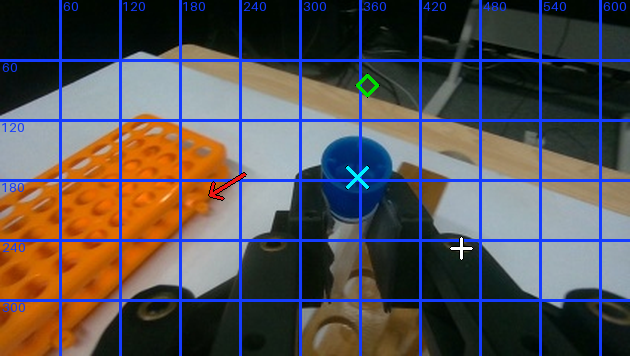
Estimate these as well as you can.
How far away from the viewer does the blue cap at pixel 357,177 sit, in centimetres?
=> Roughly 7.5cm.
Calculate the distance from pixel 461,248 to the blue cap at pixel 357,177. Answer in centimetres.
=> Roughly 2.7cm.
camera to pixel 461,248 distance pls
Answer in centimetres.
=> Roughly 7.0cm.
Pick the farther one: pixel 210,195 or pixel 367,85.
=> Pixel 367,85.
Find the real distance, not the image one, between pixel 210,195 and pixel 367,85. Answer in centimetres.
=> Roughly 150.3cm.
